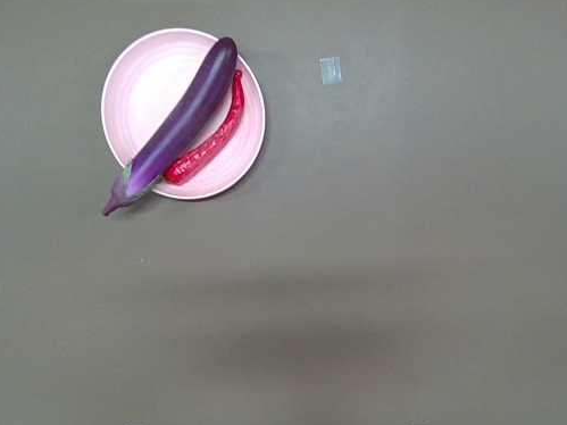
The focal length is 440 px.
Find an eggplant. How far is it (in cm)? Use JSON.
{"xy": [207, 90], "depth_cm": 49.7}
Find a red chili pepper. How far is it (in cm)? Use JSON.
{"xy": [189, 164], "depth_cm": 54.4}
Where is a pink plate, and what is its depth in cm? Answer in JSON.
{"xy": [149, 77], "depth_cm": 53.6}
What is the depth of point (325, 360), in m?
0.634
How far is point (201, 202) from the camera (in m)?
0.581
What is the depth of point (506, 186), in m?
0.582
